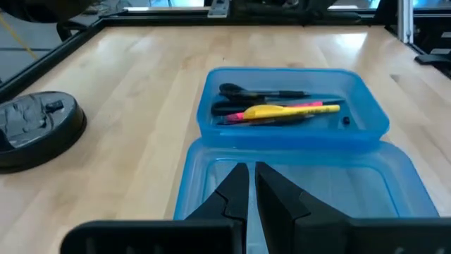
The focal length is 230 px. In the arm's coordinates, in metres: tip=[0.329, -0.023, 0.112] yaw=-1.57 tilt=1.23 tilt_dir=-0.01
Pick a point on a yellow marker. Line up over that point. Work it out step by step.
Yellow marker: pixel (282, 111)
Spot straight below the gripper: below the picture
Offset right in the picture ≈ 0.066 m
Offset up in the picture ≈ 0.184 m
Picture right, in the arm's axes = (cos(yaw), sin(yaw)) = (cos(-1.57), sin(-1.57)) = (0.001, -1.000)
Picture up, in the arm's axes = (-sin(yaw), cos(yaw)) = (1.000, 0.001)
Move = offset right · picture right + offset up · picture up = 0.066 · (0.001, -1.000) + 0.184 · (1.000, 0.001) = (0.184, -0.066) m
Target = tip + move = (0.329, -0.023) + (0.184, -0.066) = (0.513, -0.089) m
Distance to move = √(0.184² + (-0.066)²) = 0.195 m
Already lined up (within 0.02 m)? 0.195 ≥ 0.02, so no
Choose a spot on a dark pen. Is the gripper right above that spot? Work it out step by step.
Dark pen: pixel (263, 94)
Spot straight below the gripper: below the picture
Offset right in the picture ≈ 0.046 m
Offset up in the picture ≈ 0.229 m
Picture right, in the arm's axes = (cos(yaw), sin(yaw)) = (cos(-1.57), sin(-1.57)) = (0.001, -1.000)
Picture up, in the arm's axes = (-sin(yaw), cos(yaw)) = (1.000, 0.001)
Move = offset right · picture right + offset up · picture up = 0.046 · (0.001, -1.000) + 0.229 · (1.000, 0.001) = (0.229, -0.046) m
Target = tip + move = (0.329, -0.023) + (0.229, -0.046) = (0.558, -0.069) m
Distance to move = √(0.229² + (-0.046)²) = 0.234 m
Lined up (within 0.02 m)? 0.234 ≥ 0.02, so no
